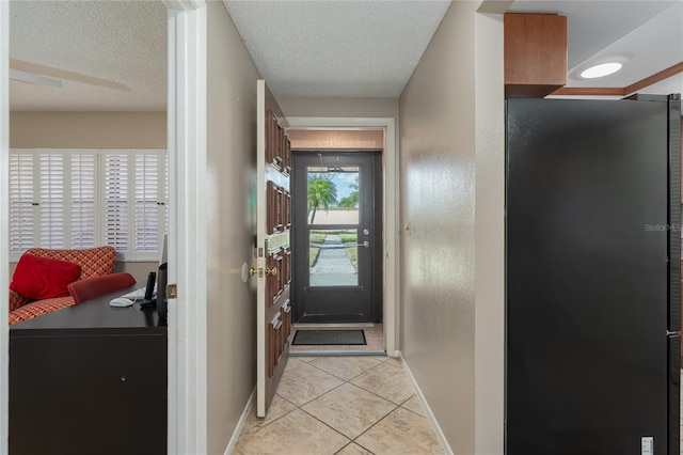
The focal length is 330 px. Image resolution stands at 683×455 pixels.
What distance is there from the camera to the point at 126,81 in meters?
2.78

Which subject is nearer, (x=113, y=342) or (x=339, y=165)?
(x=113, y=342)

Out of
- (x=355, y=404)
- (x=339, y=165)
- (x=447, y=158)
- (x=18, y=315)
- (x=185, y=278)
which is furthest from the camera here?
(x=339, y=165)

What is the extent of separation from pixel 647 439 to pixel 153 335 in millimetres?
2190

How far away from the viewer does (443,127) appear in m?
1.80

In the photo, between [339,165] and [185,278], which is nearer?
[185,278]

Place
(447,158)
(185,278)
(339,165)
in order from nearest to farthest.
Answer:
(185,278), (447,158), (339,165)

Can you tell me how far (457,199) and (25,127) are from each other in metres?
4.42

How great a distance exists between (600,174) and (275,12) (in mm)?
1749

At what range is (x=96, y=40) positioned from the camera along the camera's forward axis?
2.11m

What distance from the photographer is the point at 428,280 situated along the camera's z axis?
210 cm

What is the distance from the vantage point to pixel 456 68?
63.9 inches

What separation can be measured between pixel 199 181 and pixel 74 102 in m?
2.92

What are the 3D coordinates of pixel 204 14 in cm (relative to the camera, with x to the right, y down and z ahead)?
(-59, -91, 142)

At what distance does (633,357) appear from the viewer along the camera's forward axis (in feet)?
4.73

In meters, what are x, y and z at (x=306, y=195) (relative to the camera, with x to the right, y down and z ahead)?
(-0.42, -0.38, 3.97)

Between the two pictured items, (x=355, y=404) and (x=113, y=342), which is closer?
(x=113, y=342)

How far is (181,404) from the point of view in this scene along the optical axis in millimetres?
1365

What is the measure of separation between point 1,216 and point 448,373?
184 centimetres

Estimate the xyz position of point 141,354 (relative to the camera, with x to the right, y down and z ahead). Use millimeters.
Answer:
(-855, 541, 1416)

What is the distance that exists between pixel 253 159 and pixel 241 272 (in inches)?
32.0

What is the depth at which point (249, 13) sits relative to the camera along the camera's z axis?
176 centimetres

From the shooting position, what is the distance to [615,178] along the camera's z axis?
1426mm
